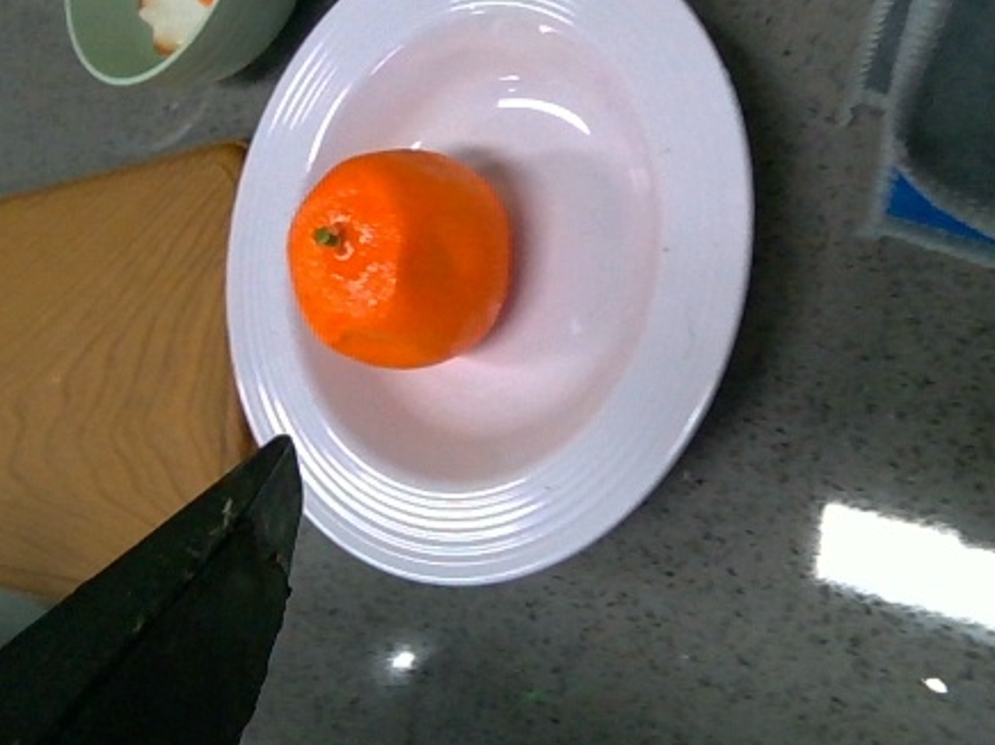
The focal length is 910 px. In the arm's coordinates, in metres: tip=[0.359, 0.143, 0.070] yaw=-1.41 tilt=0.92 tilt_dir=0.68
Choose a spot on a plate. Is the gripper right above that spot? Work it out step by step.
Plate: pixel (520, 49)
Spot straight below the gripper: (962, 474)
Error right in the picture ≈ -0.131 m
Error up in the picture ≈ 0.145 m
Picture right, in the arm's axes = (cos(yaw), sin(yaw)) = (cos(-1.41), sin(-1.41)) = (0.160, -0.987)
Picture up, in the arm's axes = (-sin(yaw), cos(yaw)) = (0.987, 0.160)
Move = error right * picture right + error up * picture up = -0.131 * (0.160, -0.987) + 0.145 * (0.987, 0.160) = (0.122, 0.152) m
Target = tip + move = (0.359, 0.143) + (0.122, 0.152) = (0.481, 0.295) m
Distance to move = sqrt(0.122^2 + 0.152^2) = 0.195 m
Lined up (within 0.02 m)? 0.195 >= 0.02, so no
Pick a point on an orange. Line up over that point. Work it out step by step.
Orange: pixel (399, 238)
Spot straight below the gripper: (962, 474)
Error right in the picture ≈ -0.147 m
Error up in the picture ≈ 0.069 m
Picture right, in the arm's axes = (cos(yaw), sin(yaw)) = (cos(-1.41), sin(-1.41)) = (0.160, -0.987)
Picture up, in the arm's axes = (-sin(yaw), cos(yaw)) = (0.987, 0.160)
Move = error right * picture right + error up * picture up = -0.147 * (0.160, -0.987) + 0.069 * (0.987, 0.160) = (0.045, 0.156) m
Target = tip + move = (0.359, 0.143) + (0.045, 0.156) = (0.404, 0.299) m
Distance to move = sqrt(0.045^2 + 0.156^2) = 0.162 m
Lined up before moving (within 0.02 m)? 0.162 >= 0.02, so no
